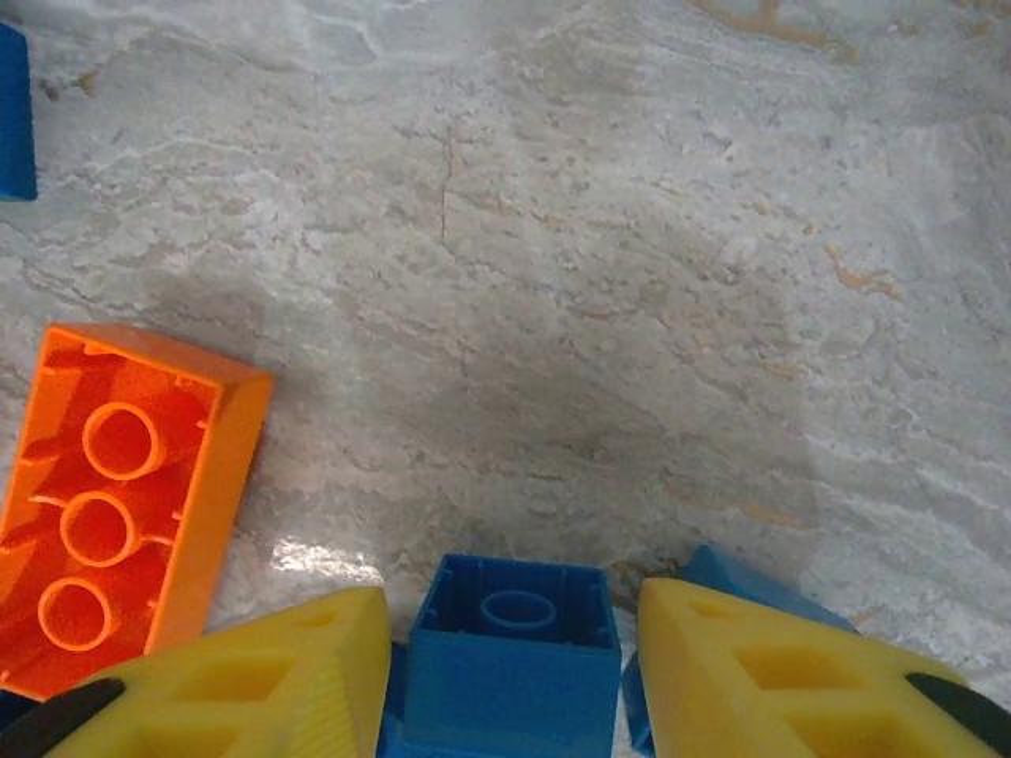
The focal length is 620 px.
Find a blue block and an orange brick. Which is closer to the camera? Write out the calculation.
Blue block: at (514, 659), depth ≈ 8.7 cm
Orange brick: at (142, 422), depth ≈ 10.7 cm
Comparison: 8.7 < 10.7
Closer: blue block
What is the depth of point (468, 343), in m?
0.118
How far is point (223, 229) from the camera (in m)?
0.119
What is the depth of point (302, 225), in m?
0.118
